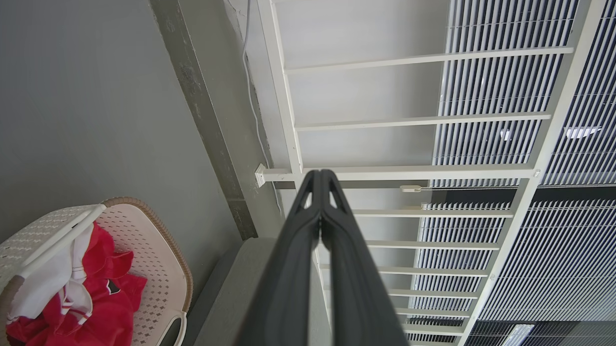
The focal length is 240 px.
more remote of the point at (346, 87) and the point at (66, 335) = the point at (346, 87)
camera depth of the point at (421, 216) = 96.2 cm
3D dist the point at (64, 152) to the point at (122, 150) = 10.8 cm
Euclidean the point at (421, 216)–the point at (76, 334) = 100.1 cm
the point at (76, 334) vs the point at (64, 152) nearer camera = the point at (76, 334)
